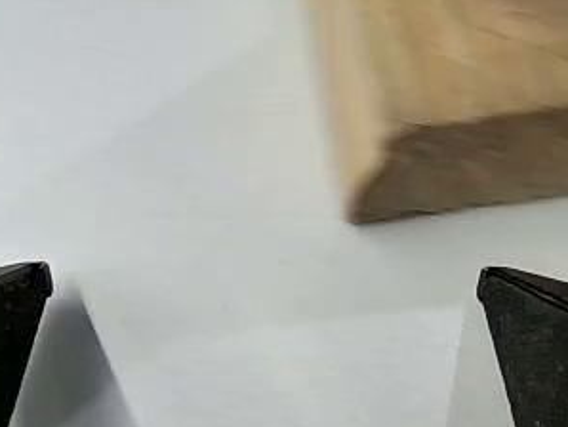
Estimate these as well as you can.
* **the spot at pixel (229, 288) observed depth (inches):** 4.1
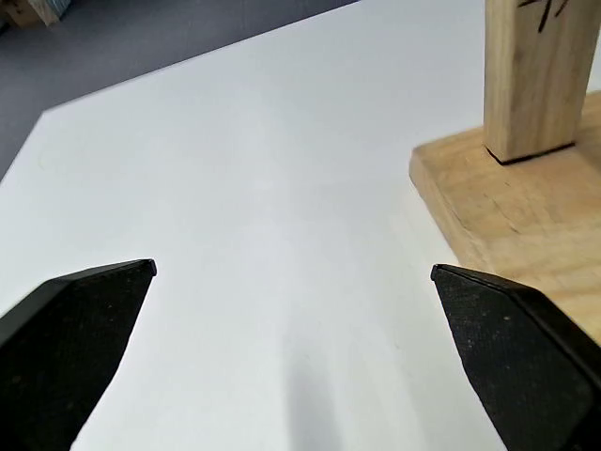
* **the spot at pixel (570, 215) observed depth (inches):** 5.7
